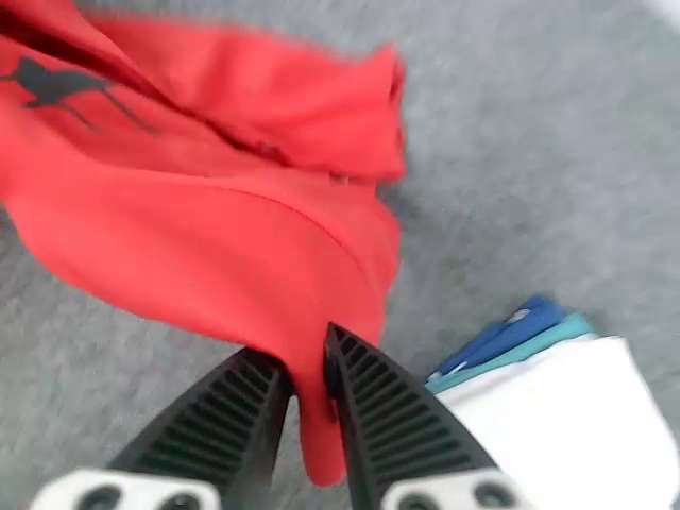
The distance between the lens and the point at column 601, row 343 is 306 millimetres.
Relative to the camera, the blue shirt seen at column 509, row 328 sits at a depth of 328 millimetres.
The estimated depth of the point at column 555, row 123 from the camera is 362 millimetres.
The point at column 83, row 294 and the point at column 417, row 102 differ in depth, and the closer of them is the point at column 83, row 294.
